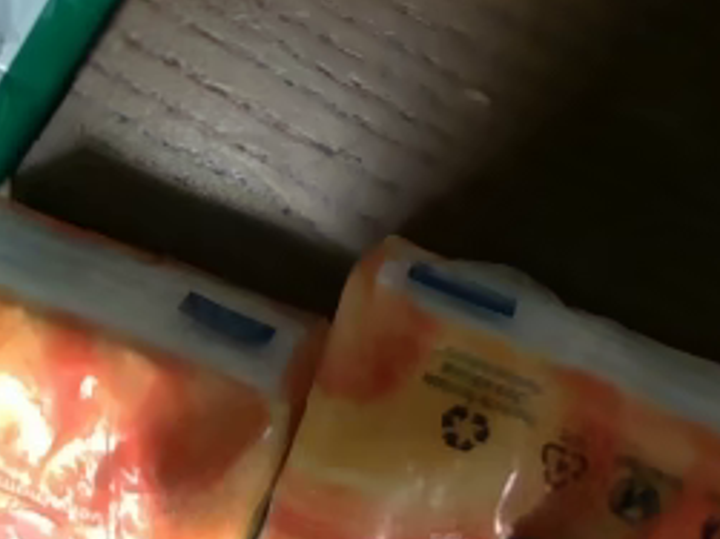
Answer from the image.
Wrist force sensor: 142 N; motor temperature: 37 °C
Depth of pixel (21, 534) from the viewer? [centimeters]
Pixel (21, 534) sits about 11.1 centimeters away.

Range to pixel (563, 440)? [centimeters]
About 9.0 centimeters.

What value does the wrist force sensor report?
142 N

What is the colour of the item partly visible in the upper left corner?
The item is mainly green, with a pale section at its edge.

How far does pixel (10, 331) sit from the orange packs located at (328, 468)? [centimeters]
They're about 4.0 centimeters apart.

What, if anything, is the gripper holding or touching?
No gripper is visible.

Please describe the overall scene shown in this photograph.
Two shiny plastic packages with printed surfaces lie side by side on a surface with a wood-grain texture. Part of another item is visible in the upper left corner. The lighting is uneven, with a bright reflection at the lower left and deep shadow at the upper right.

what is distance of the orange packs located at (328, 468) to the camera
[centimeters]
It's 9.5 centimeters away.

